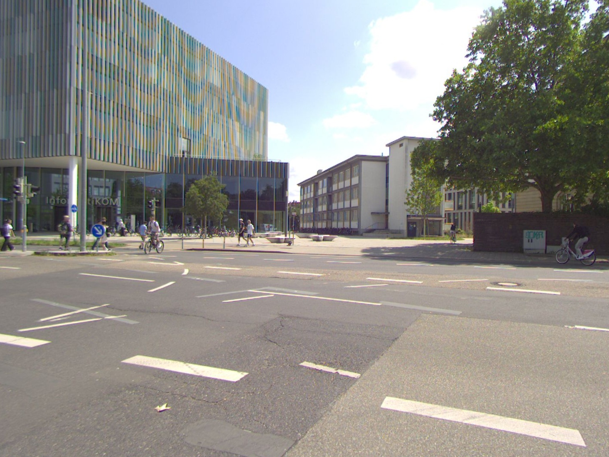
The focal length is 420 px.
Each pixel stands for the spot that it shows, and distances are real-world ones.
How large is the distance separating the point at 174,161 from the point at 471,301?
5550cm

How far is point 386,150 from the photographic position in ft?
201

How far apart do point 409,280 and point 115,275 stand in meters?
7.17

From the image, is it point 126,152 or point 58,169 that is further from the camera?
point 58,169

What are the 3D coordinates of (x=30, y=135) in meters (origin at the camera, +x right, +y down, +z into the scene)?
(-29.43, -9.60, 46.20)

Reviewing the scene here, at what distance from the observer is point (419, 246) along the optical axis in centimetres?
2664

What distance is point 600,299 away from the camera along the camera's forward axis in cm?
802

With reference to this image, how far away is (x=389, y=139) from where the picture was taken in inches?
2347

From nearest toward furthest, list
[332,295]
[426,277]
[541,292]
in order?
[332,295] < [541,292] < [426,277]

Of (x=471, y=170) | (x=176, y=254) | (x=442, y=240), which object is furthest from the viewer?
(x=442, y=240)

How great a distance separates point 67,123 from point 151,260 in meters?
38.1

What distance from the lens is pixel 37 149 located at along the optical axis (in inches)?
1817

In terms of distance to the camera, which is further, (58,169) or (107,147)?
(58,169)

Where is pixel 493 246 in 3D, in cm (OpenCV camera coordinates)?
(1159, 106, 2585)

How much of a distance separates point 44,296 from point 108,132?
1818 inches

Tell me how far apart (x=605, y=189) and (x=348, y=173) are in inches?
1666

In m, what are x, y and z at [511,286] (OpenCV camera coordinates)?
(4.64, 1.25, 9.44)

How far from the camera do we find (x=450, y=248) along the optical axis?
2549 centimetres

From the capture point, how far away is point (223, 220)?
59786mm

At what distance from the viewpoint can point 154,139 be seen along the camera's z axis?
56.1 meters

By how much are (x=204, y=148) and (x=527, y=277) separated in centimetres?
6064

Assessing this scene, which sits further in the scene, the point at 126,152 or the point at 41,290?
the point at 126,152

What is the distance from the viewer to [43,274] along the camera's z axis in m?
10.5
